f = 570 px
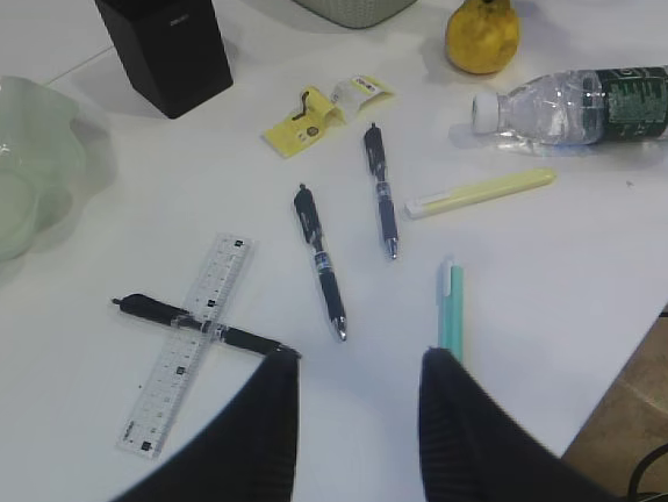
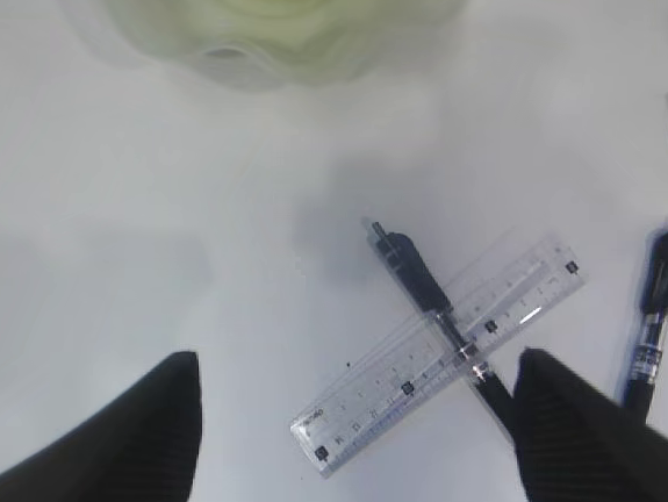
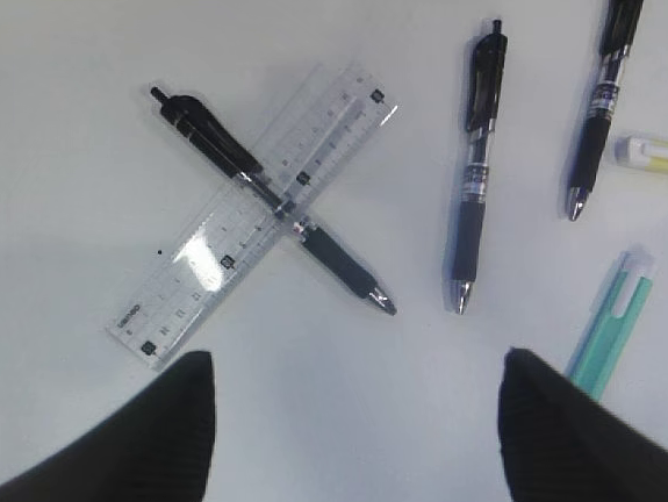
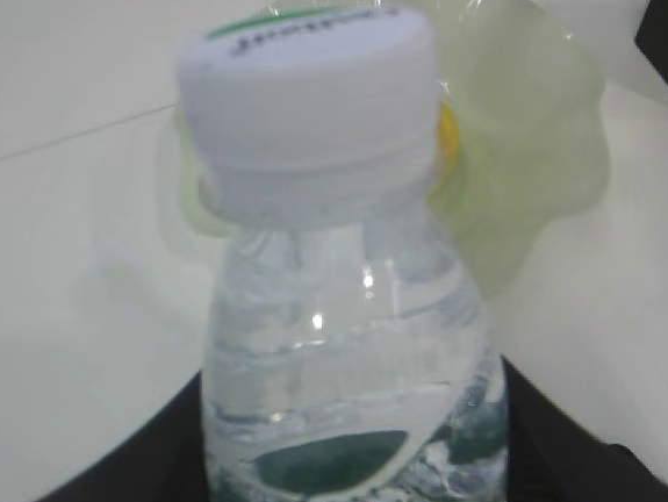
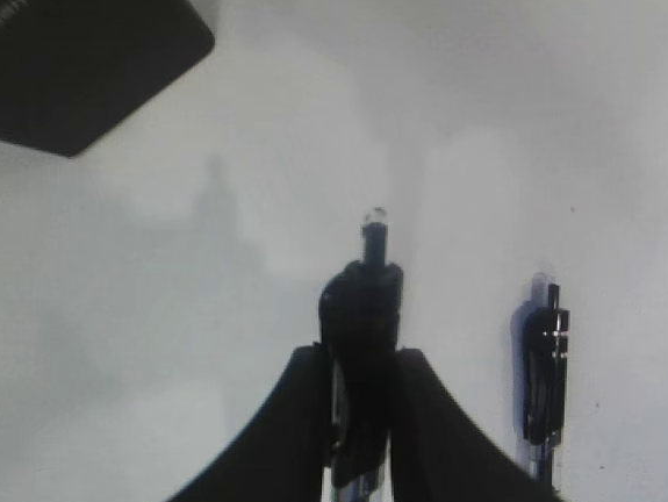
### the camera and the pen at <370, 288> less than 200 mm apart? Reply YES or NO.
YES.

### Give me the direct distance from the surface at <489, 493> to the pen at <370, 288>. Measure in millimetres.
About 44 mm.

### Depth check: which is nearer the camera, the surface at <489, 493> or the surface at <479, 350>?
The surface at <489, 493>.

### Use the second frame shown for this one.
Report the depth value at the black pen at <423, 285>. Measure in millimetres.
About 283 mm.

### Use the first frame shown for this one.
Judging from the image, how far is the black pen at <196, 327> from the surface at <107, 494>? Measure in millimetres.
About 114 mm.

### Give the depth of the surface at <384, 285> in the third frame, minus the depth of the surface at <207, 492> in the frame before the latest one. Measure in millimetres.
180 mm.

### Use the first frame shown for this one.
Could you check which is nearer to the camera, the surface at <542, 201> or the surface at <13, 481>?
The surface at <13, 481>.

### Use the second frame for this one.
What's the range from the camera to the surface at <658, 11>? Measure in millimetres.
About 343 mm.

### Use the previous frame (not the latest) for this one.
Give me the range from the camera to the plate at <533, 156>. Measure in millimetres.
About 306 mm.

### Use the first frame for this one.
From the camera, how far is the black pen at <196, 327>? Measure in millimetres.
About 405 mm.

